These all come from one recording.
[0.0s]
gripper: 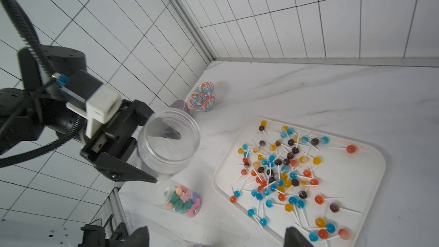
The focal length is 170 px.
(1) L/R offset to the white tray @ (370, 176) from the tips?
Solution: Right by 0.260m
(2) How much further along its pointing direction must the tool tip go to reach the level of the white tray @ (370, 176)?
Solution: 0.173m
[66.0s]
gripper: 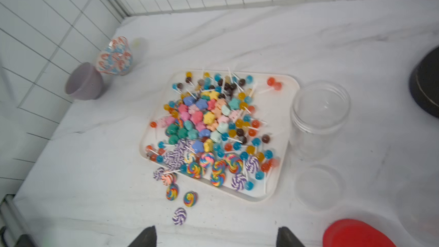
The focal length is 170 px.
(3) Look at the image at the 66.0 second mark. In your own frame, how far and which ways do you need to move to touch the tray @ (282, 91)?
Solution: Right by 0.122m; up by 0.019m; forward by 0.260m
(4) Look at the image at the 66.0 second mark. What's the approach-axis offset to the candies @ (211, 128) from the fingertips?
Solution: 0.241m
